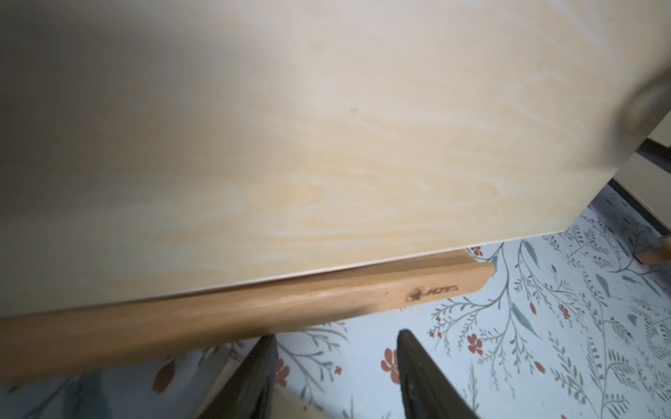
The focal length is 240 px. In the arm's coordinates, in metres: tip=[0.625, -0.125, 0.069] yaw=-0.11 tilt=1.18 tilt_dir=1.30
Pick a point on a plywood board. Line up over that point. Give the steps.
Plywood board: at (229, 143)
Where the gripper would land: (307, 360)
Gap right in the picture ≈ -0.049 m
Gap up in the picture ≈ 0.027 m
Picture right, in the arm's axes = (cos(yaw), sin(yaw)) = (cos(-0.11), sin(-0.11)) = (0.994, -0.110)
Picture up, in the arm's axes = (-sin(yaw), cos(yaw)) = (0.110, 0.994)
Move = gap right * picture right + gap up * picture up = -0.049 * (0.994, -0.110) + 0.027 * (0.110, 0.994) = (-0.046, 0.032) m
Goal = tip + move = (0.625, -0.125) + (-0.046, 0.032) = (0.579, -0.093) m
Length of the move = sqrt((-0.046)^2 + 0.032^2) = 0.056 m
Lined up to begin with (within 0.02 m)? 0.056 >= 0.02, so no
